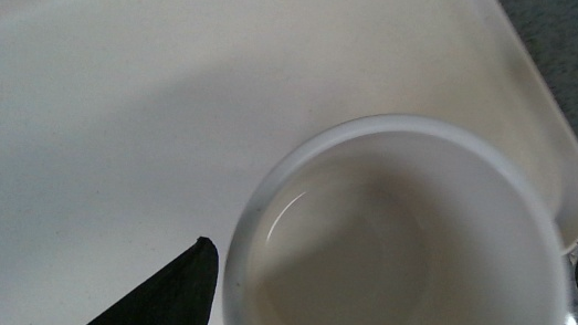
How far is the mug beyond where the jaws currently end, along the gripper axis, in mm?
64 mm
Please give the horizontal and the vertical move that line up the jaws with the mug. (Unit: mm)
right 10 mm, then down 71 mm
